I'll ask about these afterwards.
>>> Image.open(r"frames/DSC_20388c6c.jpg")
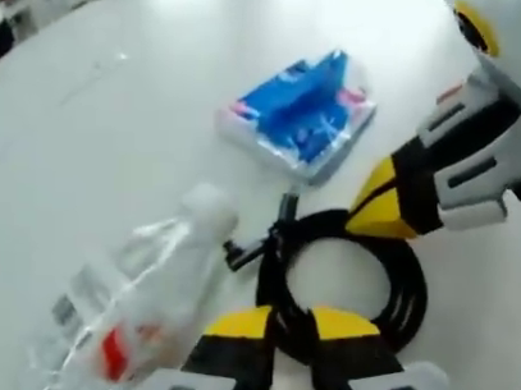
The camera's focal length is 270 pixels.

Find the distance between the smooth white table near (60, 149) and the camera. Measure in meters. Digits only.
0.222
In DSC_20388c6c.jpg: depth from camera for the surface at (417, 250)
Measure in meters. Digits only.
0.169
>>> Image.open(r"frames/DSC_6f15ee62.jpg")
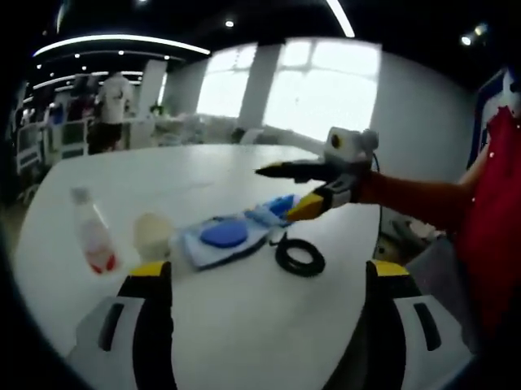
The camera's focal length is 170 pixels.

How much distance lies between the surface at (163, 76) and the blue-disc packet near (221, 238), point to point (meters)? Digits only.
5.909
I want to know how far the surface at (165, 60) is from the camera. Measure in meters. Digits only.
3.496
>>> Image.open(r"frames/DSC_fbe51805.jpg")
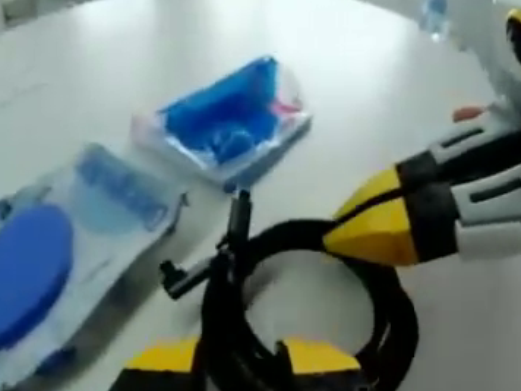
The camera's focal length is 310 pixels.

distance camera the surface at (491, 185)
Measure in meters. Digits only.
0.106
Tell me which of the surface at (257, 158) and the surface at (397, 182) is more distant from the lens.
surface at (257, 158)
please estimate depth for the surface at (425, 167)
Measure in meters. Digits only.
0.138
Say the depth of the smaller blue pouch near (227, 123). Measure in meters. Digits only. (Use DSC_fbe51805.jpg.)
0.223
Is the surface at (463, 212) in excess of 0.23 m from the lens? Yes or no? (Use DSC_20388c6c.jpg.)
no
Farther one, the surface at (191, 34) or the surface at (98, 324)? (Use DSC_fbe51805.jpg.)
surface at (191, 34)
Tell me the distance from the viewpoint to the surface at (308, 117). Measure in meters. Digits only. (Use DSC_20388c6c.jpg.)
0.212
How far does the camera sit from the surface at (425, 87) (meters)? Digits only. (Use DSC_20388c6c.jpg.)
0.294
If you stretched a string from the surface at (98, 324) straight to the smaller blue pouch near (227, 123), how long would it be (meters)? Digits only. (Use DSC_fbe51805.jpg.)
0.160
